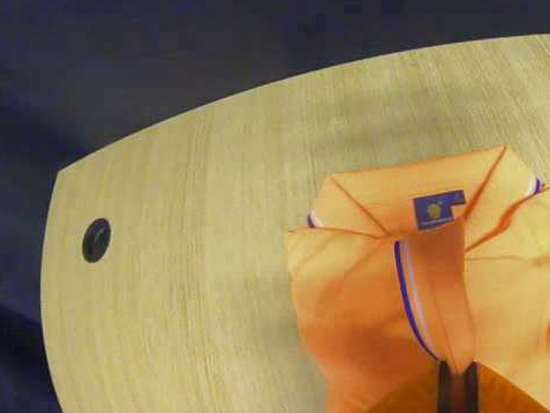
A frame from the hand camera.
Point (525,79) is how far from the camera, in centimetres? The camera is 28.1 centimetres from point (525,79).
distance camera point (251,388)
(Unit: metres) Somewhere near 0.276 metres.
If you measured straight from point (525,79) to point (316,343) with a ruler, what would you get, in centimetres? It comes to 33.4 centimetres.
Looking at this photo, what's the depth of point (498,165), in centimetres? Approximately 24.7 centimetres.
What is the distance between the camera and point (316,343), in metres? Estimated at 0.248 metres.
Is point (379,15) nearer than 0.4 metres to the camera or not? yes
